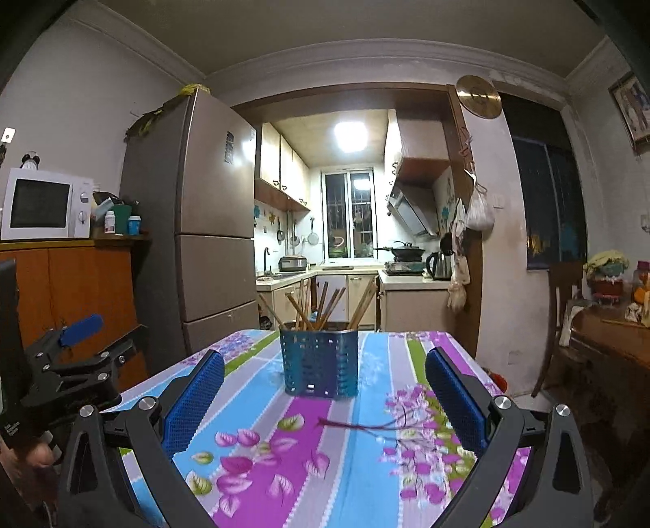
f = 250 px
Q: checking depth order, pixel (321, 428) or the tall brown refrigerator at pixel (203, 243) nearer the camera?
A: Pixel (321, 428) is closest.
Q: What depth does the camera see pixel (299, 400) at? (Unit: inches)
A: That's 17.0 in.
Q: Going by depth from the camera, is pixel (122, 225) the nearer one relative to pixel (151, 261)? Write 1 for yes and 0 for no.
A: 1
Q: depth check: pixel (220, 255) beyond pixel (382, 271)? Write 1 for yes and 0 for no.
A: 0
Q: Quick one: depth of pixel (373, 167)? (Unit: inches)
A: I'd estimate 134.0 in.
Q: Estimate, in the real 3D scene, the distance from pixel (321, 428) to the tall brown refrigerator at pixel (203, 243). (Unit: inches)
A: 34.7 in or so.
Q: How much is the distance from pixel (299, 400) to pixel (122, 225)? (Unit: inches)
A: I'd say 37.1 in.
